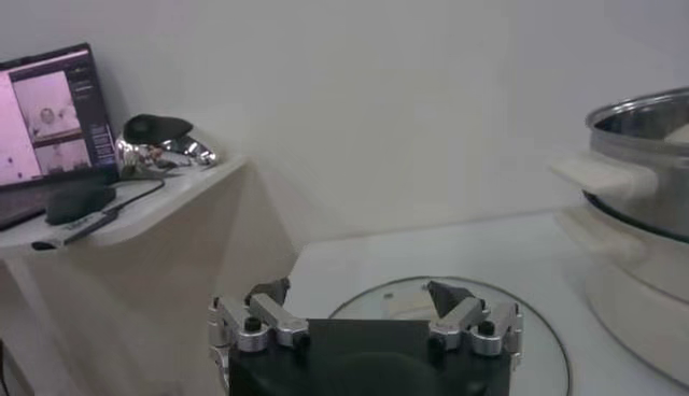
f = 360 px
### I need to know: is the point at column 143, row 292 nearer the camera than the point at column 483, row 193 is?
no

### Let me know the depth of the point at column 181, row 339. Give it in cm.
89.5

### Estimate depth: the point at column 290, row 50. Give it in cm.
61.7

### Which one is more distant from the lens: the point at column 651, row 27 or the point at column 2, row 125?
point at column 2, row 125

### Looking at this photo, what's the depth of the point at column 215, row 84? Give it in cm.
65.7

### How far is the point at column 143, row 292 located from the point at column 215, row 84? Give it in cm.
54.3

